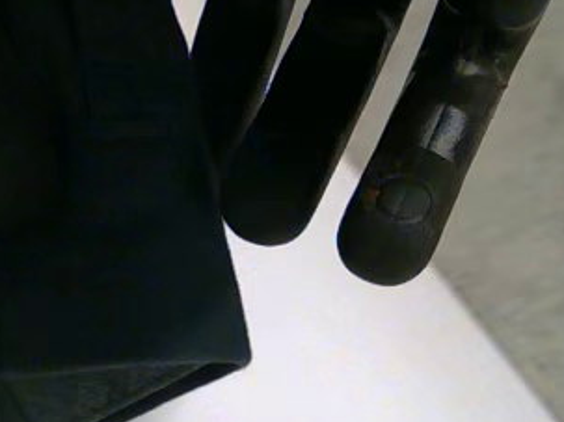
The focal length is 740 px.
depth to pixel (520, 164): 0.599 m.
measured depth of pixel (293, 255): 0.431 m.
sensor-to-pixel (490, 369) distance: 0.587 m.
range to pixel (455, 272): 0.633 m.
